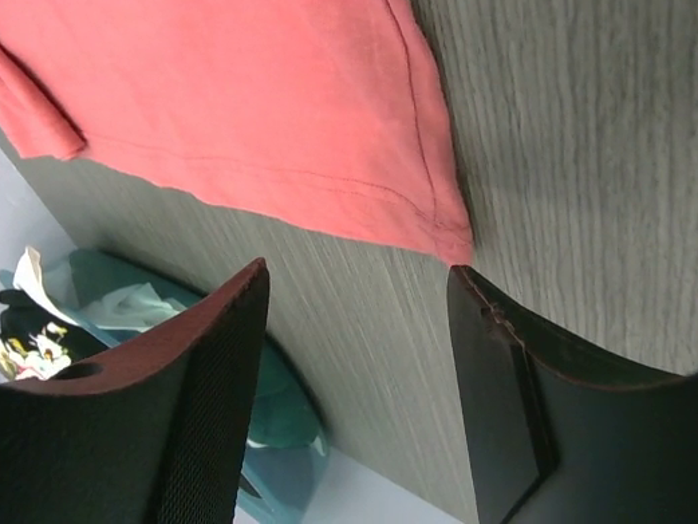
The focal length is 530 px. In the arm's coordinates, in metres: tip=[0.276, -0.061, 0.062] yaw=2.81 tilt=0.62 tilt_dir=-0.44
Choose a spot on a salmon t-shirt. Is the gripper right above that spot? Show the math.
Salmon t-shirt: at (205, 38)
Where the gripper would land: (436, 187)
Offset right in the picture ≈ -0.107 m
Offset up in the picture ≈ 0.017 m
Picture right, in the arm's axes = (cos(yaw), sin(yaw)) = (cos(2.81), sin(2.81)) = (-0.946, 0.326)
Picture up, in the arm's axes = (-sin(yaw), cos(yaw)) = (-0.326, -0.946)
Move = offset right × picture right + offset up × picture up = -0.107 × (-0.946, 0.326) + 0.017 × (-0.326, -0.946) = (0.096, -0.051) m
Goal = tip + move = (0.276, -0.061) + (0.096, -0.051) = (0.372, -0.112) m
Length of the move = √(0.096² + (-0.051)²) = 0.109 m
Lined up (within 0.02 m)? 0.109 ≥ 0.02, so no
